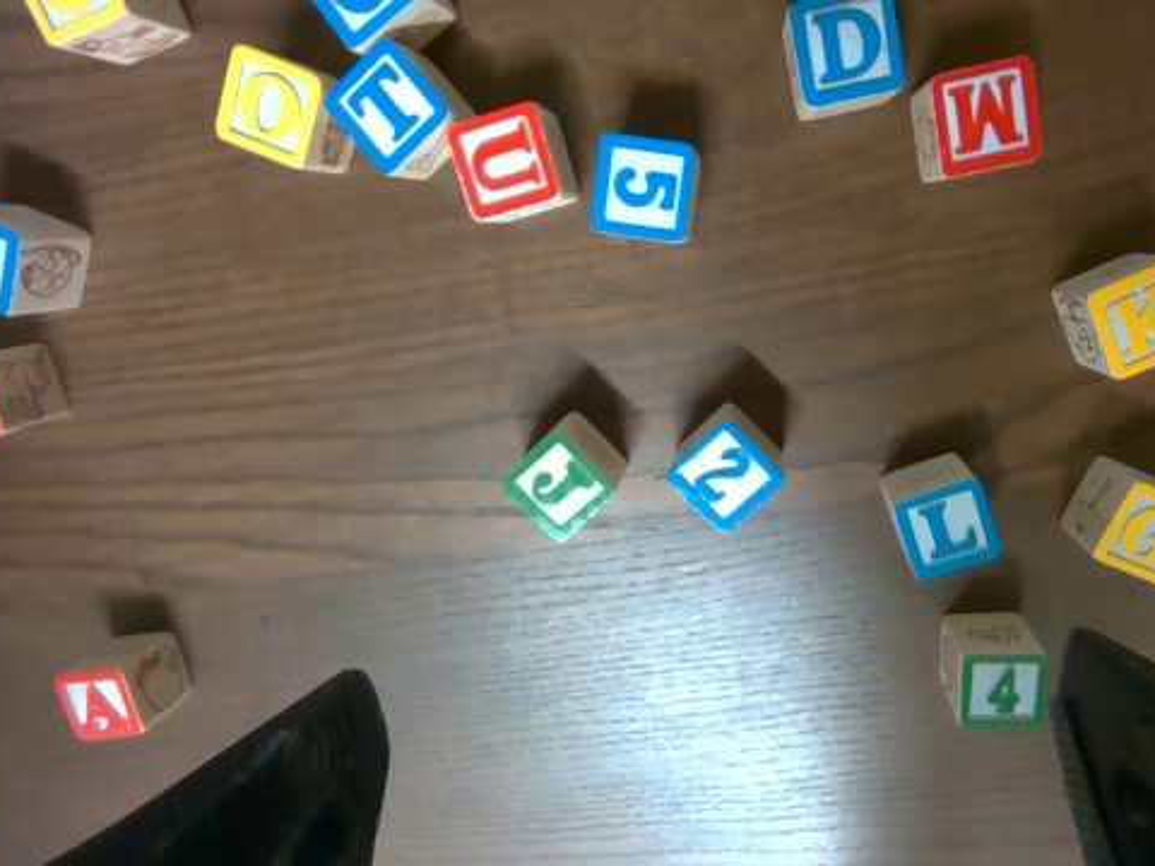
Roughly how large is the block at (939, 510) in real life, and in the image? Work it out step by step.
Real span ≈ 4.0 cm
Endpoints: (922, 462), (961, 570)
Span in the image = sqrt((961 - 922)^2 + (570 - 462)^2) = 115 px
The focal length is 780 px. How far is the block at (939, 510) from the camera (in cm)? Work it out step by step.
Distance = focal length * real span / span in the image = 780 * 4.0 / 115 = 27.1 cm
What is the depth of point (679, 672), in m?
0.320
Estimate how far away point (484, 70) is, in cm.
26.5
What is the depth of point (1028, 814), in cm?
32.7
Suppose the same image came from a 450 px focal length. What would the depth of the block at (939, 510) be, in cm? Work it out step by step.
Distance = focal length * real span / span in the image = 450 * 4.0 / 115 = 15.7 cm
